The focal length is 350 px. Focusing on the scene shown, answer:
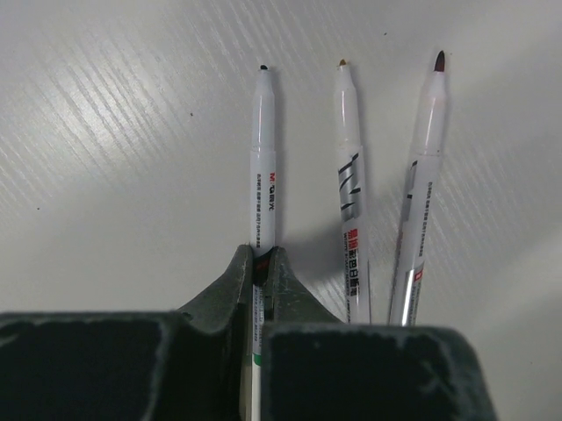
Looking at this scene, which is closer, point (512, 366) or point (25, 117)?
point (25, 117)

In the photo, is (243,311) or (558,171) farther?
(558,171)

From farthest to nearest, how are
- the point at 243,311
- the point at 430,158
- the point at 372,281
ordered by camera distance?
the point at 372,281 → the point at 430,158 → the point at 243,311

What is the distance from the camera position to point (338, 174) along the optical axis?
0.134m

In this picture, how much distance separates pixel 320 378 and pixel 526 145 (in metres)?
0.139

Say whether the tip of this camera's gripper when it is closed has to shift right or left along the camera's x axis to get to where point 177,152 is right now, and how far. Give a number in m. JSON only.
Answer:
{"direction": "left", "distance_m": 0.042}

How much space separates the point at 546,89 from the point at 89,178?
0.592ft

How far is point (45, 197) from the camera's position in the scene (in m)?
0.149

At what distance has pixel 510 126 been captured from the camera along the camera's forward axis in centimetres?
12.7

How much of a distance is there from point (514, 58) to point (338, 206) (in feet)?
0.266

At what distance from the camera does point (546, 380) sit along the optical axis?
0.526 ft

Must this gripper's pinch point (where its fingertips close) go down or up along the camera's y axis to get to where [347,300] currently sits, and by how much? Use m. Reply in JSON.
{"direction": "down", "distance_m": 0.019}

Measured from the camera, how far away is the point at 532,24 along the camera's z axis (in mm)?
116

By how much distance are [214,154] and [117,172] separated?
43mm

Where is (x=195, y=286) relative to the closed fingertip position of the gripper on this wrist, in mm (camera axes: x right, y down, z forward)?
(-40, 15, 8)

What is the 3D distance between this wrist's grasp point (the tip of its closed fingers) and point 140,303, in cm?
7.3

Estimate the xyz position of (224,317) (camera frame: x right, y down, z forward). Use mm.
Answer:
(-12, 23, 74)

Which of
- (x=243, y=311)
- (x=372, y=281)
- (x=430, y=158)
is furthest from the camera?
(x=372, y=281)

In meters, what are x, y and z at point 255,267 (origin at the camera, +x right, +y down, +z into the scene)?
(-0.008, 0.018, 0.113)

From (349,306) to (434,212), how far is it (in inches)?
2.10

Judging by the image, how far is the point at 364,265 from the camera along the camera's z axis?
141mm

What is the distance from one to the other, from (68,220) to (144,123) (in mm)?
58

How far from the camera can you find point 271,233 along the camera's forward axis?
0.142 m

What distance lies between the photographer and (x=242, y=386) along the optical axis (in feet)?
0.245

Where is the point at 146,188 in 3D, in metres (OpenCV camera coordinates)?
(-0.056, -0.010, 0.144)

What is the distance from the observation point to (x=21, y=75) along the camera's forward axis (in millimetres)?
133
